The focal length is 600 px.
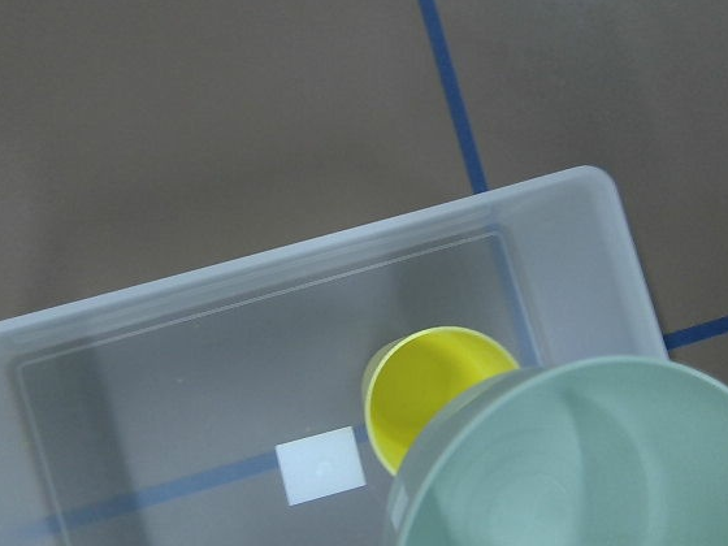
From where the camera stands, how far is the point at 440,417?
7.92 inches

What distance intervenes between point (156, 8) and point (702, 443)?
13.66 inches

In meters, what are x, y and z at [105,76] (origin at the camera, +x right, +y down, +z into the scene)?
(-0.148, -0.113, 0.342)

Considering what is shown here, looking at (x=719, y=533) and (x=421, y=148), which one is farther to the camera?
(x=421, y=148)

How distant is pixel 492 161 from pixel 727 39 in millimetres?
188

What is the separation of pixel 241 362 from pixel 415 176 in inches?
5.96

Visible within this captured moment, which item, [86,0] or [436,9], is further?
[436,9]

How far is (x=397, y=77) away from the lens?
14.55 inches

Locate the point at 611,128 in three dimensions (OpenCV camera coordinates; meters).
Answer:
(0.158, -0.093, 0.391)

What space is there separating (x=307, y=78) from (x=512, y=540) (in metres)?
0.27

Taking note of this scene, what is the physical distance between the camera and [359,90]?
1.199 ft

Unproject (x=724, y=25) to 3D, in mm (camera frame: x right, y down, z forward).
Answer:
(242, -166, 408)

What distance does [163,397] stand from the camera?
1.107 feet

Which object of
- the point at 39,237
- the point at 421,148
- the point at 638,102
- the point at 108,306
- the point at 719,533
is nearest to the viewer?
the point at 719,533

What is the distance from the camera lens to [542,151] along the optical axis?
15.04 inches

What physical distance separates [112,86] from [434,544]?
11.56 inches

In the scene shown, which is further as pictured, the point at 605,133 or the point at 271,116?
the point at 605,133

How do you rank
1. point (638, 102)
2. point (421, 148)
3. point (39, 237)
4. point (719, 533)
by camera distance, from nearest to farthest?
point (719, 533), point (39, 237), point (421, 148), point (638, 102)

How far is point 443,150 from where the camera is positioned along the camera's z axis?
0.37m

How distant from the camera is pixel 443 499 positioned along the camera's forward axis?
21.9 cm

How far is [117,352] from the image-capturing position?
33.5cm

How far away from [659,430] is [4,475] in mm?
320

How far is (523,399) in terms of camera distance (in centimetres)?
22.1
